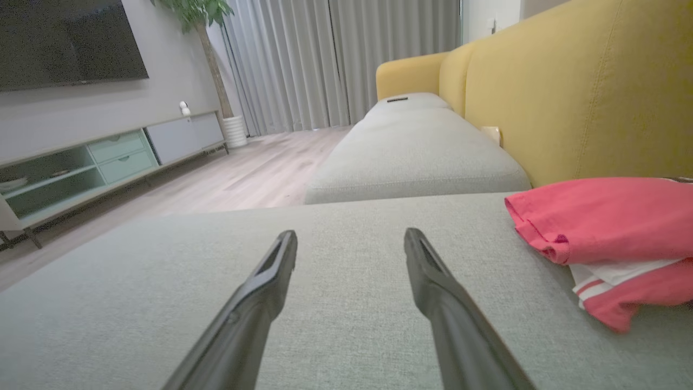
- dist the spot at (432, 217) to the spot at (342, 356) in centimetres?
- 22.6cm.
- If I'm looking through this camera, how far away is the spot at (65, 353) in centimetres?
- 24.3cm.
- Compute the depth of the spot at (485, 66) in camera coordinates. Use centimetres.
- 102.2cm.
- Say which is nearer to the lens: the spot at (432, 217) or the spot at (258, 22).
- The spot at (432, 217).
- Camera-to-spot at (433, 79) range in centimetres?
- 251.4cm.
